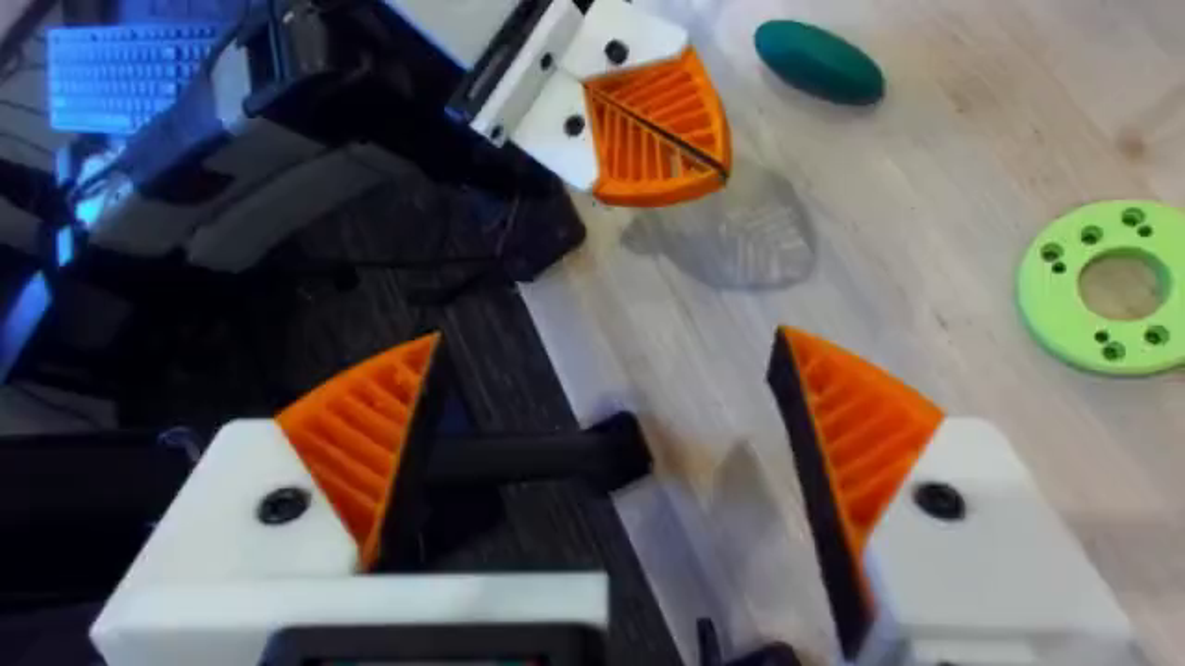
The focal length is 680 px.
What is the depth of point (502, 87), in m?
0.312
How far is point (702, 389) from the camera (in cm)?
45.3
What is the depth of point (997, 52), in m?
0.401
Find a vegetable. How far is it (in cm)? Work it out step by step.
Pixel: (819, 61)
Edges: (753, 34), (884, 92)
Apparent span = √((884 − 753)² + (92 − 34)²) = 143 px
Real span ≈ 9.3 cm
Distance = focal length × real span ÷ apparent span = 680 × 9.3 ÷ 143 = 44.2 cm
